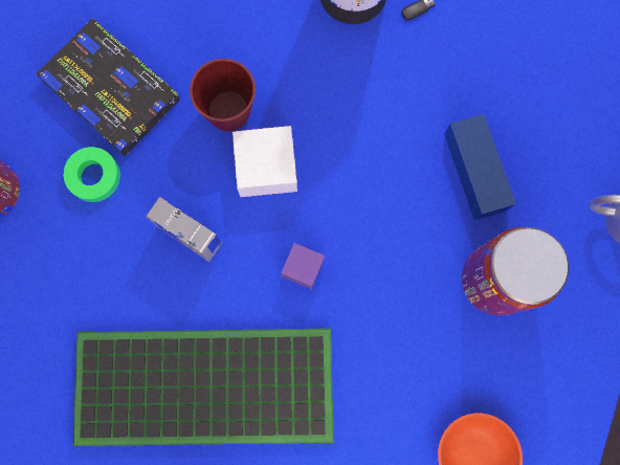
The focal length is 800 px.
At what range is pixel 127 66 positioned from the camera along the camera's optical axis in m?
0.99

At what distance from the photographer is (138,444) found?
0.93 meters

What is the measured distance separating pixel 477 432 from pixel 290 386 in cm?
22.2

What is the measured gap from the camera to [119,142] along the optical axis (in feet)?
3.19

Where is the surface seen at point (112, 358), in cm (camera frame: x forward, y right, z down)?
(94.0, -23.1, 14.8)

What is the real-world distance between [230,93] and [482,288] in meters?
0.39

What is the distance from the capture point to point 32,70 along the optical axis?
101.4 centimetres

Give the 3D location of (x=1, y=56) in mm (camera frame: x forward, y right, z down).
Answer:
(1017, -398, -228)

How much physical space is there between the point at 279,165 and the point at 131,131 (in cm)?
19.1

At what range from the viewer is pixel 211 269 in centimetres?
97.5

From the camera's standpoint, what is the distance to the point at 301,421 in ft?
3.05

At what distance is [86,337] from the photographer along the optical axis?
3.106 feet

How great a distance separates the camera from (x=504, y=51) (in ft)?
3.36

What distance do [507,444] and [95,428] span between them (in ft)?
1.55
